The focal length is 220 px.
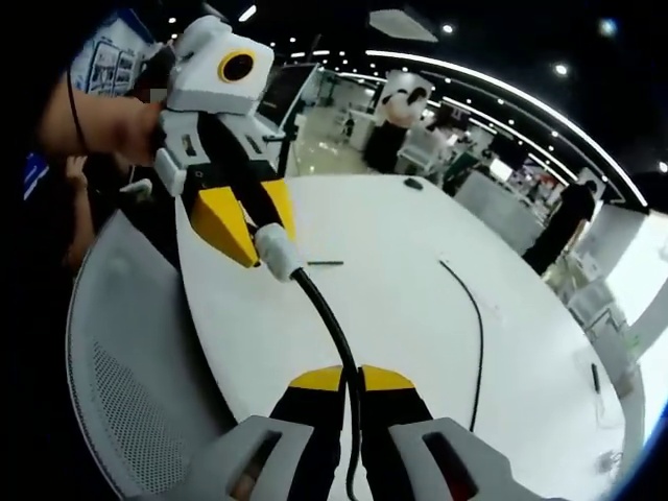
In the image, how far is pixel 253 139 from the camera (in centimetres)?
14.8

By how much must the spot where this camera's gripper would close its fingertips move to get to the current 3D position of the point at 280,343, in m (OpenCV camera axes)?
(-0.096, 0.060, 0.167)

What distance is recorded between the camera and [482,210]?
0.992m

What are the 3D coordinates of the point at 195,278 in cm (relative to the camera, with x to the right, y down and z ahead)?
(-25.8, 3.3, 32.0)

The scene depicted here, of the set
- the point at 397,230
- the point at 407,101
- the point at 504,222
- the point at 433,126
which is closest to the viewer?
the point at 397,230

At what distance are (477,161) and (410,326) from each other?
96.65 inches

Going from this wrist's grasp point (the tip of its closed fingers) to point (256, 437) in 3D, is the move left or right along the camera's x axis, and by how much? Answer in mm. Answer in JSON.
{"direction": "left", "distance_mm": 29}

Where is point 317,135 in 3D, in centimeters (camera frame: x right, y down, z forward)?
(-55.6, -263.1, 412.4)

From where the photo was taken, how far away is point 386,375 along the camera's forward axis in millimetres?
90

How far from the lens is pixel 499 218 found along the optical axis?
3.068 feet

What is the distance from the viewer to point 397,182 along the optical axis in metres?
0.954

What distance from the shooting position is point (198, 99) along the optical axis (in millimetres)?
102

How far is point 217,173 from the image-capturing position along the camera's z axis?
0.112 meters

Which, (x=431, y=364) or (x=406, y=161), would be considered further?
(x=406, y=161)

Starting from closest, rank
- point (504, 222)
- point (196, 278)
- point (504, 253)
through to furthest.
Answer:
1. point (196, 278)
2. point (504, 253)
3. point (504, 222)

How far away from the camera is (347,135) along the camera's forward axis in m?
3.963

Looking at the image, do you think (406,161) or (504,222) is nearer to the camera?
(504,222)

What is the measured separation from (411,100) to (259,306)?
3053 mm

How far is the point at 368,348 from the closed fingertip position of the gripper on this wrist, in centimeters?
22.0

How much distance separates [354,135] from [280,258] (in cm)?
440.6

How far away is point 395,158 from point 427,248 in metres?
2.797

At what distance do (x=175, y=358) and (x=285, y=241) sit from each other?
0.866ft

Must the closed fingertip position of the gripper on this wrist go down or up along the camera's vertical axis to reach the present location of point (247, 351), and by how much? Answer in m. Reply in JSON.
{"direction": "down", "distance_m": 0.066}

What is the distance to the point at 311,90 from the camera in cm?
441.9

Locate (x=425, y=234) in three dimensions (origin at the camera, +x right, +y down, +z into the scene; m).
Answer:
(0.255, -0.079, 0.658)

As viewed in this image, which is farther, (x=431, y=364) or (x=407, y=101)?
(x=407, y=101)

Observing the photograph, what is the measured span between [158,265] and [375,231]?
0.506 m
